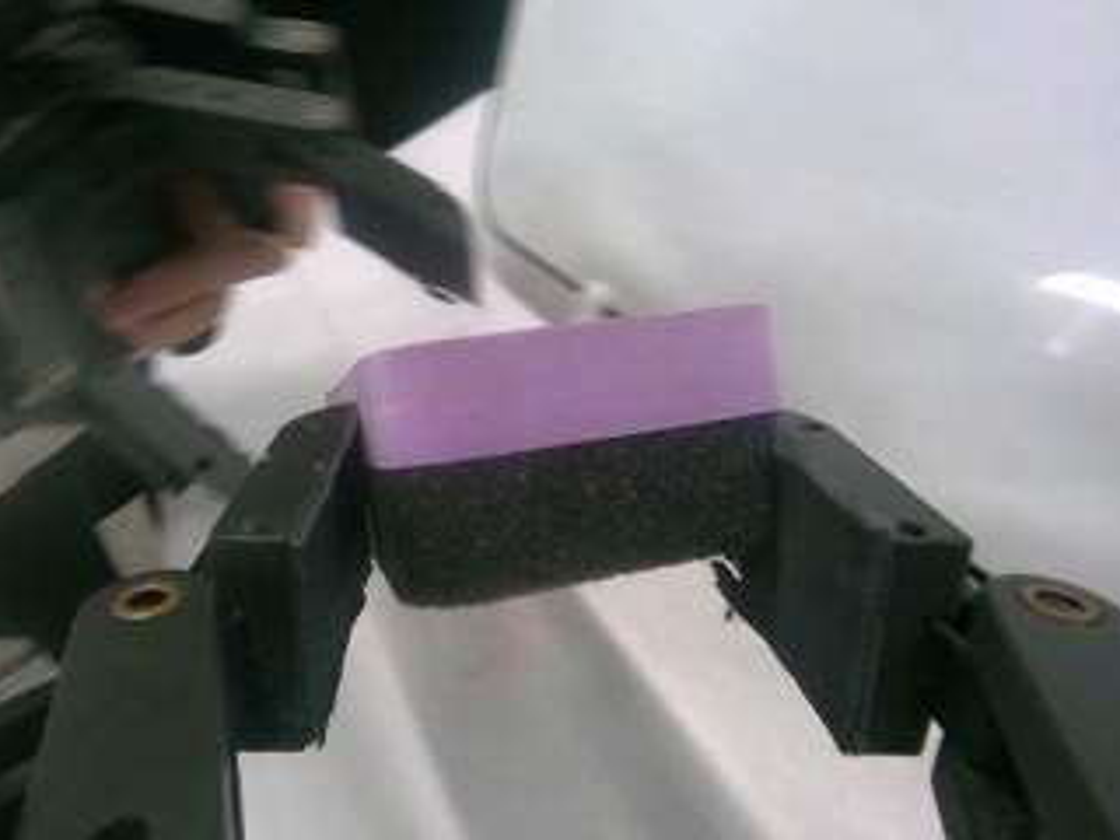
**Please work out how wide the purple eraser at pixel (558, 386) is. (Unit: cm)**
About 1.3 centimetres.

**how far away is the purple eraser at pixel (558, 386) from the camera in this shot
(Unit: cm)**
I'd say 8.5 centimetres.

